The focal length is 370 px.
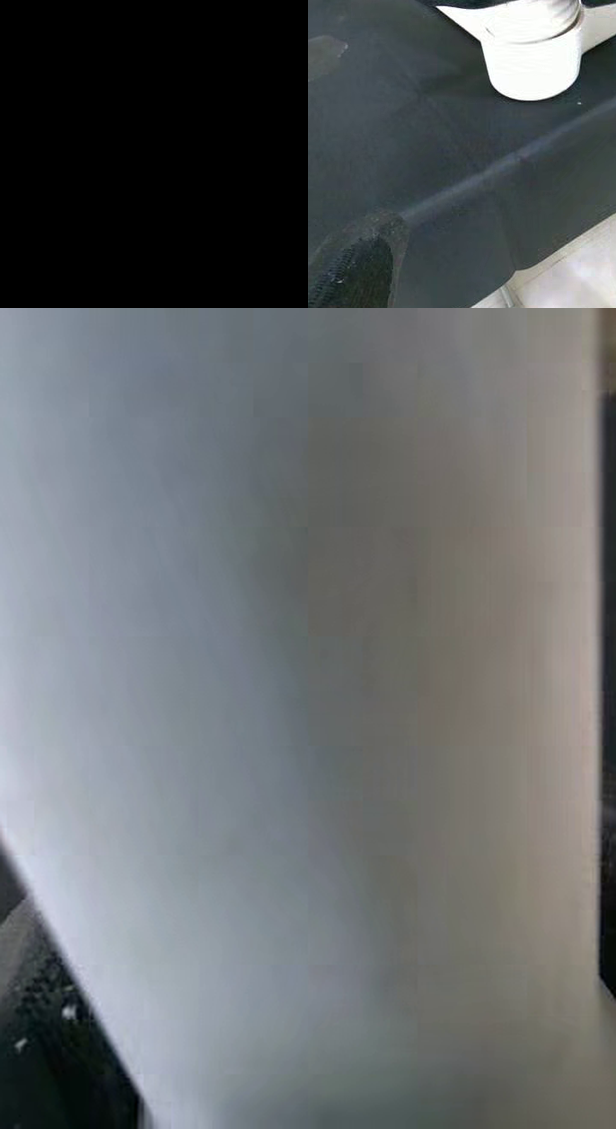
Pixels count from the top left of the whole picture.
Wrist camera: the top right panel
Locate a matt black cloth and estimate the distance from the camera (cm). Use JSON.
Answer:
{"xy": [387, 158], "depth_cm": 28.9}

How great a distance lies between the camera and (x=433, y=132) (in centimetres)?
29.8

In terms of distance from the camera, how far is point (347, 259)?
0.240 feet

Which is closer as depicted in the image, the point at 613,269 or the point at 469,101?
the point at 469,101

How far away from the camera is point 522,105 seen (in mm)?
294

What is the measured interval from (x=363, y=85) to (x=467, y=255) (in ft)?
0.61

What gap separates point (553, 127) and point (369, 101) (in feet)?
0.55

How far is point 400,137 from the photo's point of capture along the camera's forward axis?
301 mm

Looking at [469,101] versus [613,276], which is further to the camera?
[613,276]

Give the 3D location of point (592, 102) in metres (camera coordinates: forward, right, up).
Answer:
(0.281, 0.101, 0.041)

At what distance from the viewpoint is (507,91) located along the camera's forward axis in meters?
0.30

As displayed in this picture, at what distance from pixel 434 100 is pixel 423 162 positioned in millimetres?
68

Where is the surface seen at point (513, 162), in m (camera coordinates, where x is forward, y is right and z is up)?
(0.265, 0.037, -0.006)

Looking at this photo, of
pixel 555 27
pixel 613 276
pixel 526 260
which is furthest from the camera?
pixel 613 276

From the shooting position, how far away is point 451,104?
12.36 inches

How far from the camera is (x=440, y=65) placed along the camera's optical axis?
35.2cm

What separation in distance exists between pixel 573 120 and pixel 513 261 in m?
0.14

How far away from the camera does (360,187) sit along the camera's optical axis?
27.6cm
